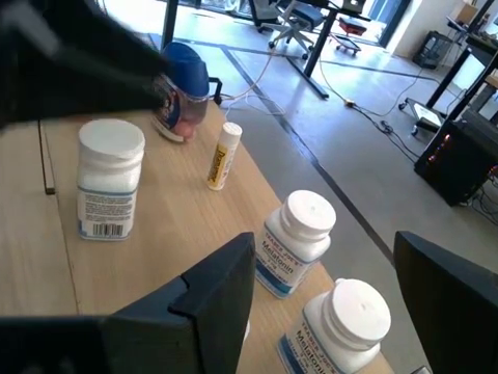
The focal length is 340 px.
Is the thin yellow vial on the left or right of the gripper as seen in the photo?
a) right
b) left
b
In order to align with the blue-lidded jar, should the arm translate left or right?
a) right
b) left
b
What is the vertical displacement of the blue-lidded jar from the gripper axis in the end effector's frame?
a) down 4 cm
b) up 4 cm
b
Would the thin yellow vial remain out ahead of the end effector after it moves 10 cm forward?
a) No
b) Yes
b
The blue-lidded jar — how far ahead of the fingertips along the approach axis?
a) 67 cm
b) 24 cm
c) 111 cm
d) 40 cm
b
